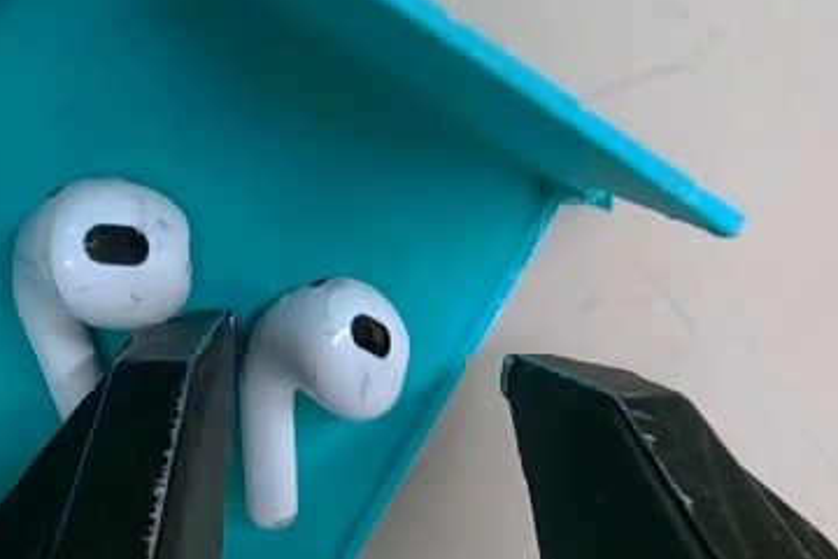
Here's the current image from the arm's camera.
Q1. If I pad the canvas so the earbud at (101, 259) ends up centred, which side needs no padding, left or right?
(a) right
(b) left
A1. (a)

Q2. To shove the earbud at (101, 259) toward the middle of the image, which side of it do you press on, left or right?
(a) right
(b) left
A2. (b)

